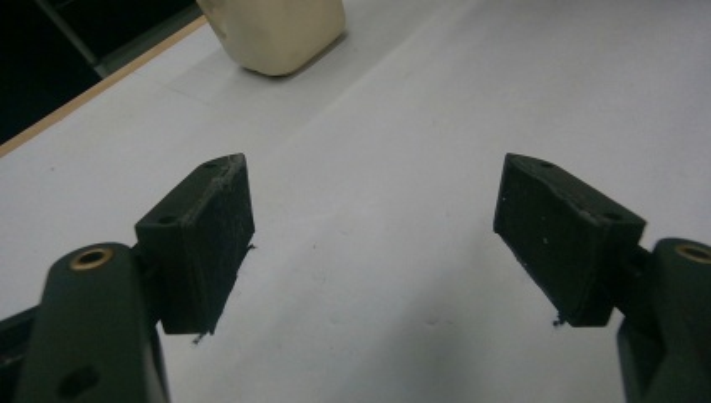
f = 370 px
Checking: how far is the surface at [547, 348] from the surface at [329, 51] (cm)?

Approx. 24.5 centimeters.

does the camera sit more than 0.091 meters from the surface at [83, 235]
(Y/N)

Y.

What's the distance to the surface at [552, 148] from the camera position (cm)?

Approx. 16.4 centimeters.

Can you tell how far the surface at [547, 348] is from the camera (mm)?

Approx. 114 millimeters.

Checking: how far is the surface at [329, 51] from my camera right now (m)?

Approx. 0.279 meters.

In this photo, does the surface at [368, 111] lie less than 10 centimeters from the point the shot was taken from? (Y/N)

N.

